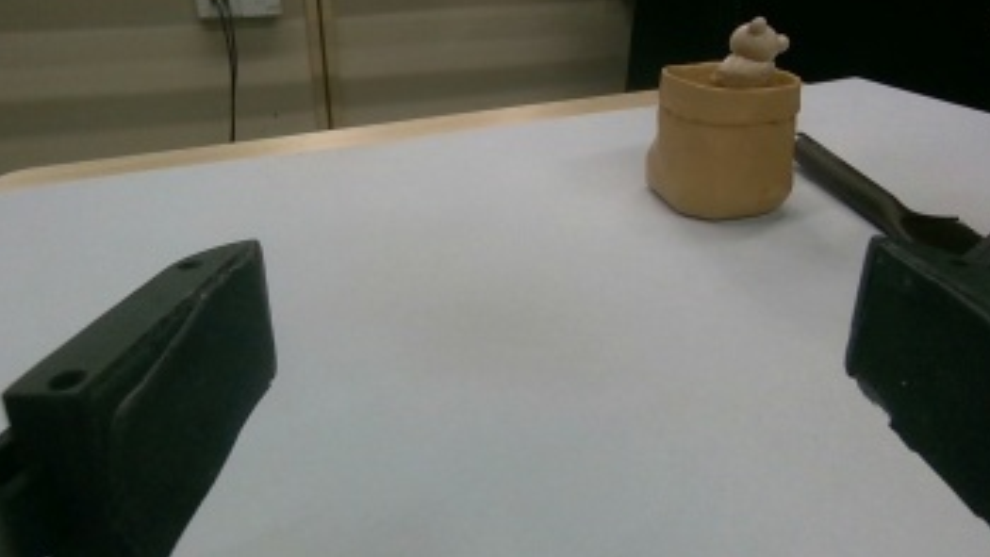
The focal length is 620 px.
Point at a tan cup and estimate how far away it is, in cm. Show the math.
Position in the image: (719, 156)
Endpoints: (656, 134), (794, 151)
Span in pixels = sqrt((794 - 656)**2 + (151 - 134)**2) = 139 px
Physical span ~ 7.7 cm
Depth = focal length * physical span / span in pixels = 620 * 7.7 / 139 = 34.3 cm
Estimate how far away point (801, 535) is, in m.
0.177
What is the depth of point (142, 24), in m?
1.253
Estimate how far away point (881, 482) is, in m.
0.195
